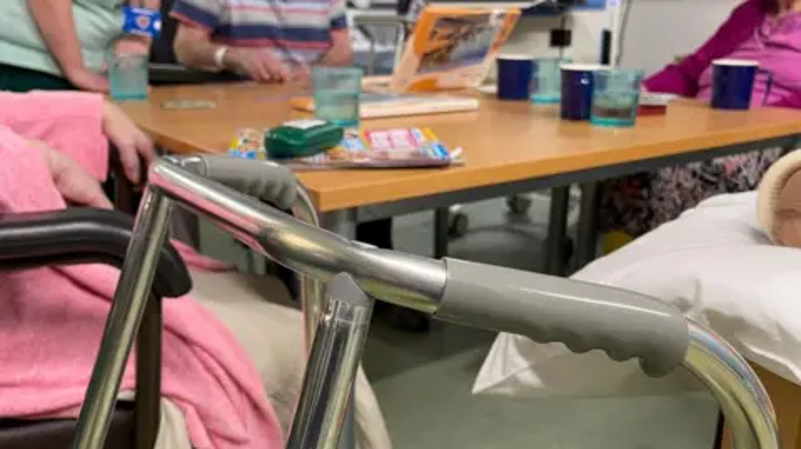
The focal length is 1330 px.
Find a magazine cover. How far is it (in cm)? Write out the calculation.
Pixel: (359, 151)
Opposite edges: (229, 149), (459, 151)
Size in the image = sqrt((459 - 229)**2 + (151 - 149)**2) = 230 px
Real size ~ 27.0 cm
Depth = focal length * real size / size in the image = 1330 * 27.0 / 230 = 156.1 cm
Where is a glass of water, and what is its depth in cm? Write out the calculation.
Pixel: (337, 94)
Opposite edges: (332, 67), (344, 127)
Size in the image = sqrt((344 - 332)**2 + (127 - 67)**2) = 61 px
Real size ~ 8.4 cm
Depth = focal length * real size / size in the image = 1330 * 8.4 / 61 = 183.1 cm
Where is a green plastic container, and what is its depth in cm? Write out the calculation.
Pixel: (302, 139)
Opposite edges: (264, 144), (342, 132)
Size in the image = sqrt((342 - 264)**2 + (144 - 132)**2) = 79 px
Real size ~ 9.0 cm
Depth = focal length * real size / size in the image = 1330 * 9.0 / 79 = 151.5 cm
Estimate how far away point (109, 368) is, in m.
1.181
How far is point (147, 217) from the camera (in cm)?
117.6
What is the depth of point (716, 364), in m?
0.958
